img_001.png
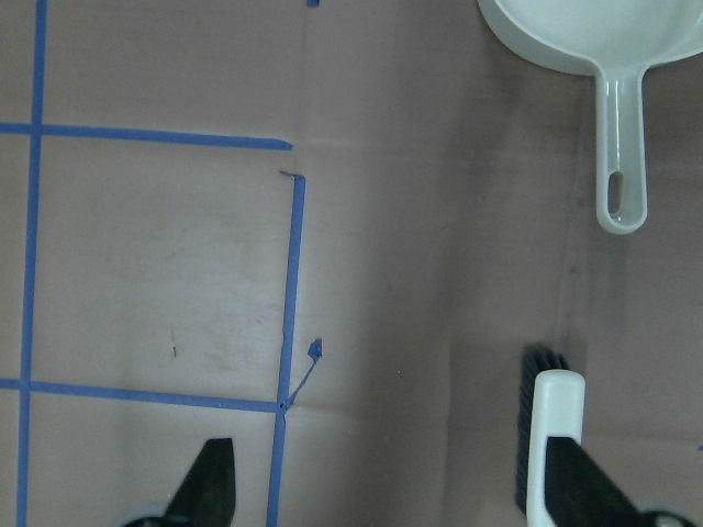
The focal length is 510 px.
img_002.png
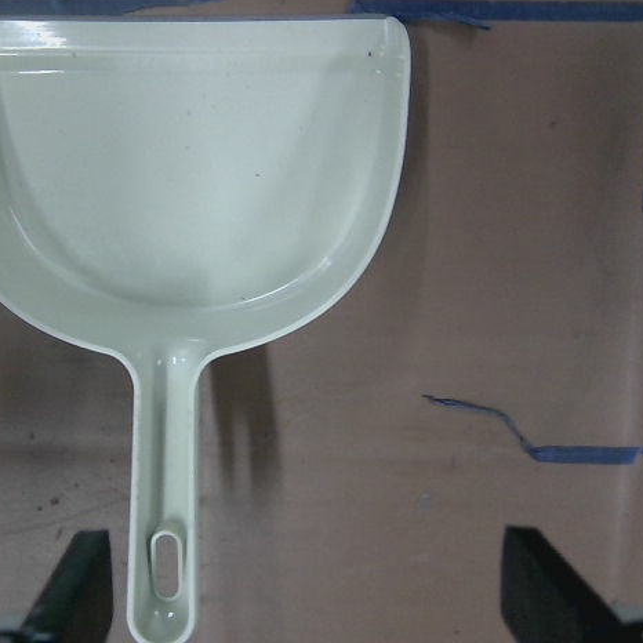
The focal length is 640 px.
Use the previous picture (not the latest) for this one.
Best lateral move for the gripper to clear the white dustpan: left.
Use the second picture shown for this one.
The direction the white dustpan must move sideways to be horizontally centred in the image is right.
